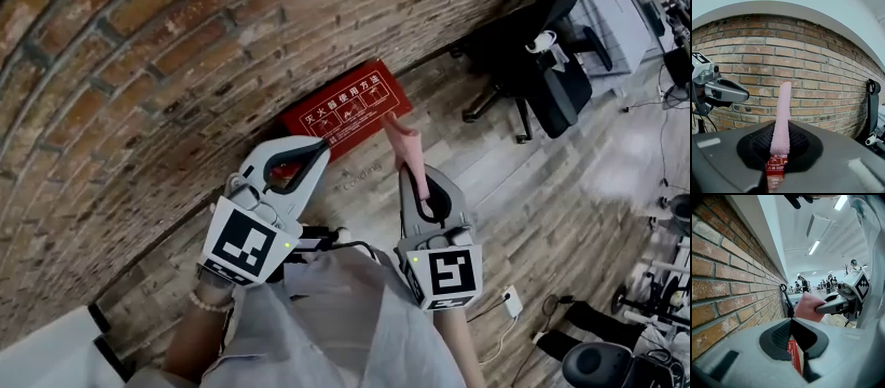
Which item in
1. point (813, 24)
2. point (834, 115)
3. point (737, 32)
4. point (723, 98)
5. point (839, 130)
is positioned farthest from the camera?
point (839, 130)

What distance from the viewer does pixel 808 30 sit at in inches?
13.40

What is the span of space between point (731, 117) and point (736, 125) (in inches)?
2.76

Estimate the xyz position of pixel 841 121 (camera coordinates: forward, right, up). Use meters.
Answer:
(0.577, 0.498, -0.249)

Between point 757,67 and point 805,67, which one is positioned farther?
point 805,67

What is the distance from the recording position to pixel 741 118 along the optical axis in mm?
385

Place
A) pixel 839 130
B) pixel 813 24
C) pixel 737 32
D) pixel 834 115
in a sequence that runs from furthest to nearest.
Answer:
pixel 839 130, pixel 834 115, pixel 813 24, pixel 737 32

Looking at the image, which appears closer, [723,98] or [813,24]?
[723,98]

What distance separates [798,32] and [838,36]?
0.373 metres

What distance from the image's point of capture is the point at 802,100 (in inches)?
17.27

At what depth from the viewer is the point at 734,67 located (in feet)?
1.019

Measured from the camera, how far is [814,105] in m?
0.464

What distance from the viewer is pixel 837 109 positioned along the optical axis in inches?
20.73

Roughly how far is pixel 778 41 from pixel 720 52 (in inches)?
14.70

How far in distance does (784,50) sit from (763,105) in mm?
343

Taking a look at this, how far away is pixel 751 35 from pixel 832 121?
0.861 metres

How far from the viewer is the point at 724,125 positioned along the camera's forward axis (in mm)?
371

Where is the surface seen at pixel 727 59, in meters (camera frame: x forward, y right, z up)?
(0.288, -0.363, 0.208)

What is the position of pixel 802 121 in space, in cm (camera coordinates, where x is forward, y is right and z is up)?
(47.6, 10.1, -17.1)

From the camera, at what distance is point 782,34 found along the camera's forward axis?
31.9cm

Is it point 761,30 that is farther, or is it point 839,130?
point 839,130

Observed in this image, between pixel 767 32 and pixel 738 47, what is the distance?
196mm

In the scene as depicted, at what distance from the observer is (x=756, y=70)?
343 mm
